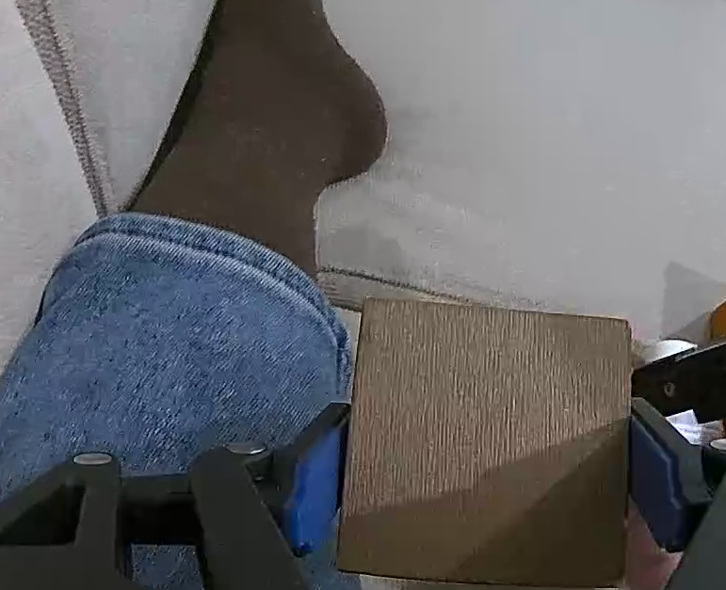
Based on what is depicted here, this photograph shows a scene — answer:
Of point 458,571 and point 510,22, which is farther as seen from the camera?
point 510,22

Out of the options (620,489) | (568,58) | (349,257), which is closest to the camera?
(620,489)

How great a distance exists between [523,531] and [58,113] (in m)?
0.186

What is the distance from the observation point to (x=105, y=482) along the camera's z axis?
0.300 feet

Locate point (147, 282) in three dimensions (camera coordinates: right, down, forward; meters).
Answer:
(-0.063, -0.003, 0.197)

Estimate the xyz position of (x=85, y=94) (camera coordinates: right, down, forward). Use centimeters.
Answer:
(-10.1, -6.8, 22.7)

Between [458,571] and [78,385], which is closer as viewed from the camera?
[458,571]

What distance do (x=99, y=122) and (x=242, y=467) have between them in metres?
0.186

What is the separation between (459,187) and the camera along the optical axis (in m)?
0.368

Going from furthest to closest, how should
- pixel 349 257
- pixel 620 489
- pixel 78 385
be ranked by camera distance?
pixel 349 257
pixel 78 385
pixel 620 489

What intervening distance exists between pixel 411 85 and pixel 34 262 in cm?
26.3

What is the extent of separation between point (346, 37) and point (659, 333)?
25.3 cm

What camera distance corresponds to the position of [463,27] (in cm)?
44.2

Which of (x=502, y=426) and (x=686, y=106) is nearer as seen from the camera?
(x=502, y=426)

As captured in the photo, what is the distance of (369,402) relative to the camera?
12.9cm

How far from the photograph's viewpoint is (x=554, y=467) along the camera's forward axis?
0.122 metres

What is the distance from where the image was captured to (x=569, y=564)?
0.119m

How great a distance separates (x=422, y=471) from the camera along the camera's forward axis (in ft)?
0.410

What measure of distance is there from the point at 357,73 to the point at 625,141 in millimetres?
205

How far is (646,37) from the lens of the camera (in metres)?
0.524

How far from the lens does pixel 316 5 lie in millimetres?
344

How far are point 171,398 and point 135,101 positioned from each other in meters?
0.151

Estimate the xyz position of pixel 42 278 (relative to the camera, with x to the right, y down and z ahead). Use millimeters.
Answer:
(-100, -4, 201)
